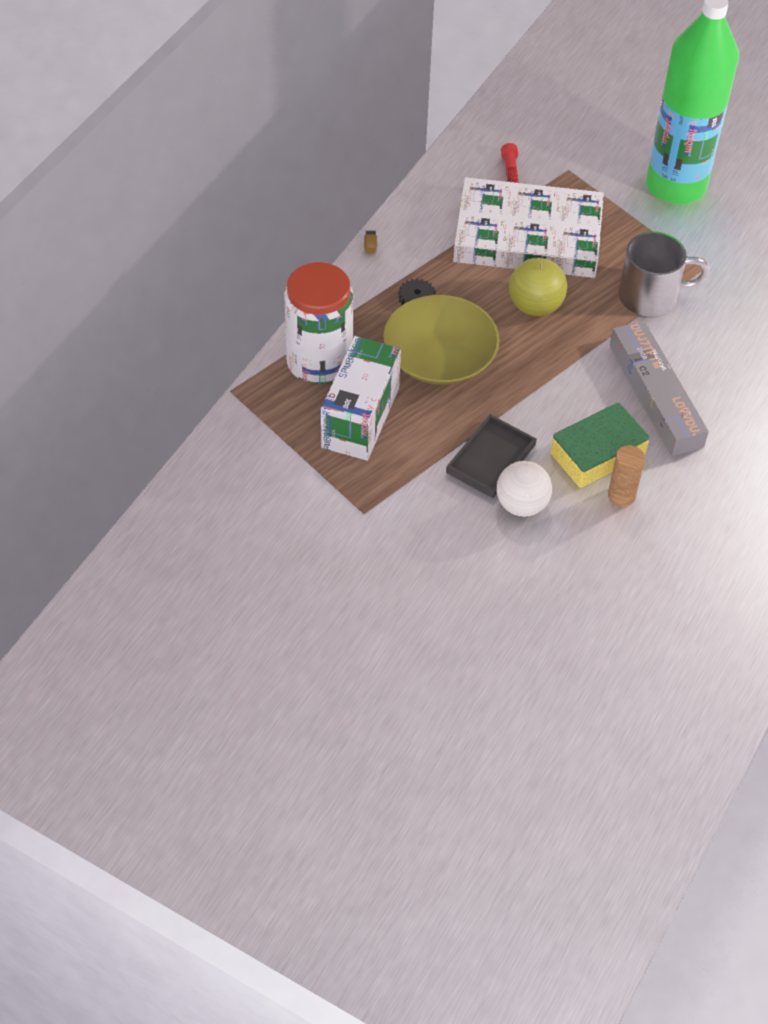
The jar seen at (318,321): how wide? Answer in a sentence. My estimate is 0.08 metres.
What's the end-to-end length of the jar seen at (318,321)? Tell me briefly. 0.16 metres, roughly.
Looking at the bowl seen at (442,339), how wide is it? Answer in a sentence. It measures about 0.15 metres.
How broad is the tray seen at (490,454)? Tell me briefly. Approximately 0.06 metres.
